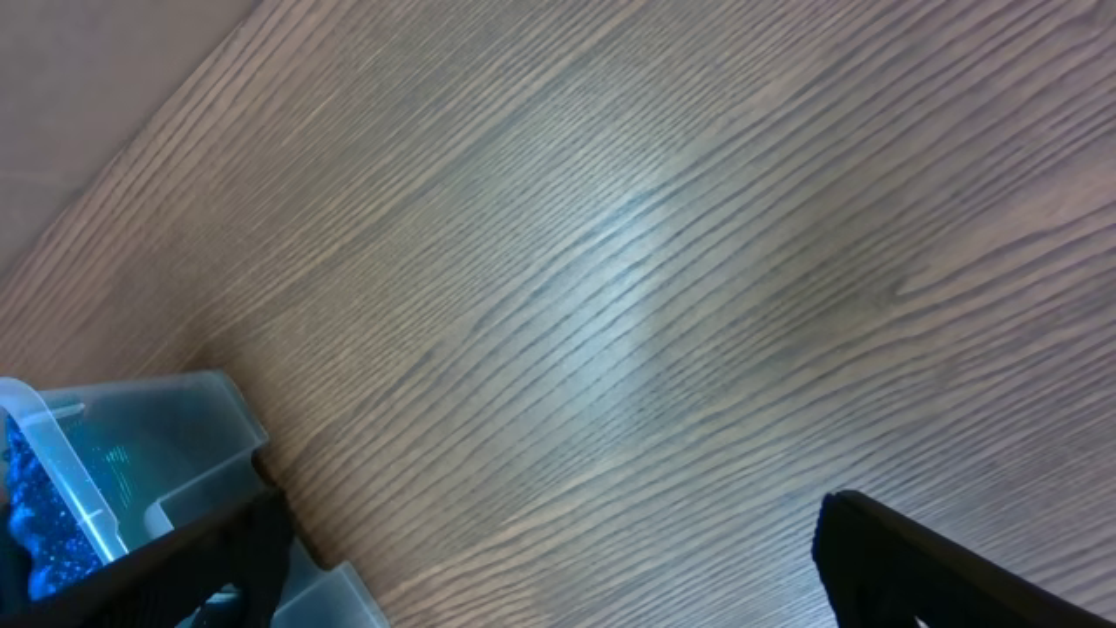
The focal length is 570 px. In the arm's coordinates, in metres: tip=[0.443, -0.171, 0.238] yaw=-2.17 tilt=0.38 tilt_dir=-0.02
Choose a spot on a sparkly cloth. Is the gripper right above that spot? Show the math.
Sparkly cloth: pixel (44, 529)
Spot straight below the gripper: (645, 326)
Offset right in the image ≈ -0.311 m
Offset up in the image ≈ -0.108 m
Image right, in the arm's axes = (cos(yaw), sin(yaw)) = (cos(-2.17), sin(-2.17)) = (-0.564, -0.826)
Image up, in the arm's axes = (-sin(yaw), cos(yaw)) = (0.826, -0.564)
Move = offset right * image right + offset up * image up = -0.311 * (-0.564, -0.826) + (-0.108) * (0.826, -0.564) = (0.086, 0.318) m
Goal = tip + move = (0.443, -0.171) + (0.086, 0.318) = (0.529, 0.147) m
Length of the move = sqrt(0.086^2 + 0.318^2) = 0.329 m
Lined up (within 0.02 m)? 0.329 >= 0.02, so no
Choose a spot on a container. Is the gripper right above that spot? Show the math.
Container: pixel (145, 445)
Spot straight below the gripper: (645, 326)
Offset right in the image ≈ -0.284 m
Offset up in the image ≈ -0.072 m
Image right, in the arm's axes = (cos(yaw), sin(yaw)) = (cos(-2.17), sin(-2.17)) = (-0.564, -0.826)
Image up, in the arm's axes = (-sin(yaw), cos(yaw)) = (0.826, -0.564)
Move = offset right * image right + offset up * image up = -0.284 * (-0.564, -0.826) + (-0.072) * (0.826, -0.564) = (0.101, 0.275) m
Goal = tip + move = (0.443, -0.171) + (0.101, 0.275) = (0.544, 0.104) m
Length of the move = sqrt(0.101^2 + 0.275^2) = 0.293 m
Lined up (within 0.02 m)? 0.293 >= 0.02, so no
